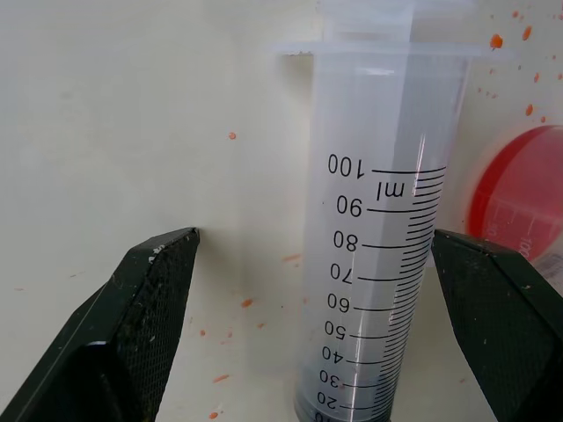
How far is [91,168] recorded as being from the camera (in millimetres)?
89

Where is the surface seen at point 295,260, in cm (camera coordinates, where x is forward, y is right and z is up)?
(11.5, 0.5, -1.6)

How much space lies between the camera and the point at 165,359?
0.07 metres

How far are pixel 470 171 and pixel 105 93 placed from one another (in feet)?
0.37

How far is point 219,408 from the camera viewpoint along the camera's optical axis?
12.8 cm

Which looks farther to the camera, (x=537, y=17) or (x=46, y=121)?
(x=537, y=17)

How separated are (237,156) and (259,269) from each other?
0.04m

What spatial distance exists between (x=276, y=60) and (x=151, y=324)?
71 mm

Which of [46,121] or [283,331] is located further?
[283,331]

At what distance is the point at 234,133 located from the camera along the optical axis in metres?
0.10

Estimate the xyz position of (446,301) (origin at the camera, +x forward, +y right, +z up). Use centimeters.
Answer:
(9.0, 4.3, -2.3)

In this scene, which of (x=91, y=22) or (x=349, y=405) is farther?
(x=349, y=405)

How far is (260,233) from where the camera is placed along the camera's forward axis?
0.11m

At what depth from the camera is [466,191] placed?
0.12 m

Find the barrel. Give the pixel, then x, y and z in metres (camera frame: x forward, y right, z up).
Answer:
(387, 264), at (0.086, 0.026, -0.013)

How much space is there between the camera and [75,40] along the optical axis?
0.08 meters

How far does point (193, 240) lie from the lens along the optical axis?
0.10m
